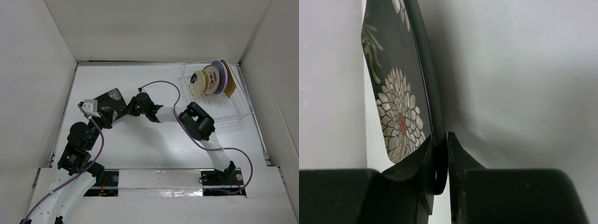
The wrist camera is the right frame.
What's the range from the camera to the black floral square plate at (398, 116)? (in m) The black floral square plate at (398, 116) appears at a camera distance of 0.220 metres.
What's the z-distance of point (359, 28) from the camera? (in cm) Relative to the camera, point (359, 28) sits at a depth of 40.5 centimetres.
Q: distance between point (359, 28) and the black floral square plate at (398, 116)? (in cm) Between point (359, 28) and the black floral square plate at (398, 116), the distance is 30.1 centimetres.
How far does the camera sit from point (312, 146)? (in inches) The distance from the camera to point (312, 146) is 17.6 inches.
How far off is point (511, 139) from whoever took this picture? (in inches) Seen from the camera, point (511, 139) lies at a depth of 4.7 inches.
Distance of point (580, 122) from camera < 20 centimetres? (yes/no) Yes.
